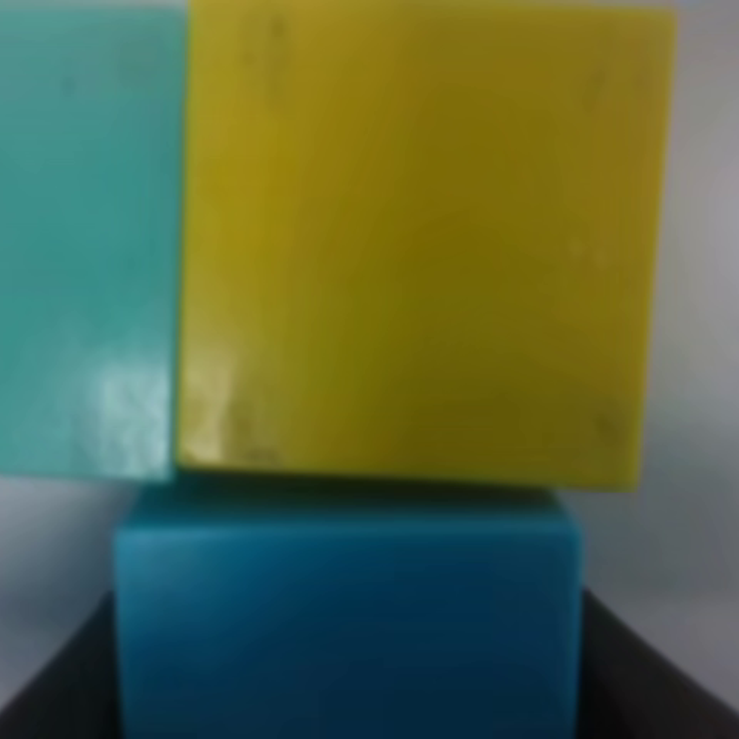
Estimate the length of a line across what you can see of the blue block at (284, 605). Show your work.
Physical size: about 4.0 cm
Edges: (116, 605), (581, 605)
Apparent size = 581 - 116 = 465 px
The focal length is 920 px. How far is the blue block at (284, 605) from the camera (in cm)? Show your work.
Depth = focal length * physical size / apparent size = 920 * 4.0 / 465 = 7.9 cm
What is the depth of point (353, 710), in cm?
8.2
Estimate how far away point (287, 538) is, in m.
0.080
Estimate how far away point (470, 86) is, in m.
0.071
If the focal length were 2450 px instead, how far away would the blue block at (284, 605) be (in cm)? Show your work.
Depth = focal length * physical size / apparent size = 2450 * 4.0 / 465 = 21.1 cm
